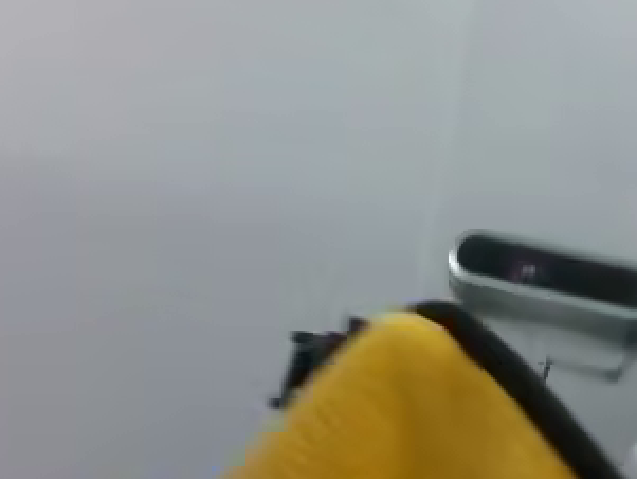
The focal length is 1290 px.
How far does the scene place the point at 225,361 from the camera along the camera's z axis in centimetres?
89.1

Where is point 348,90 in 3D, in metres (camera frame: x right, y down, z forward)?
(0.021, -0.103, 0.896)

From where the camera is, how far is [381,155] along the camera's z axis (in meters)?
0.899

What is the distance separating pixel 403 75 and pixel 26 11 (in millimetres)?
258

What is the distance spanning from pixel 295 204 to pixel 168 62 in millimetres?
129

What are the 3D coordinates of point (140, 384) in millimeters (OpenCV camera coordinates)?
(-123, 100, 888)

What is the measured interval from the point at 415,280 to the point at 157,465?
0.724ft

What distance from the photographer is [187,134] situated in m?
0.888

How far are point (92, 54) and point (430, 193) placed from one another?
0.250m

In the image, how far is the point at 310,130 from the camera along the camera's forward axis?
89.4cm

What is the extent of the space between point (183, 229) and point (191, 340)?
76 mm

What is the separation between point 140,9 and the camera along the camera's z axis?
884mm

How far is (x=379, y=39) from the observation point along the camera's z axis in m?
0.898

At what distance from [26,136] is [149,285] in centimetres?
12.9

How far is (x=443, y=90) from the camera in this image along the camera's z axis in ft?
2.965

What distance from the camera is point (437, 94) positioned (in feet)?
2.963

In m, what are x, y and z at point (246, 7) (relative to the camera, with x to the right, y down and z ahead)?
(-0.049, -0.158, 0.889)

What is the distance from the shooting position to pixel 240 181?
89.1 centimetres
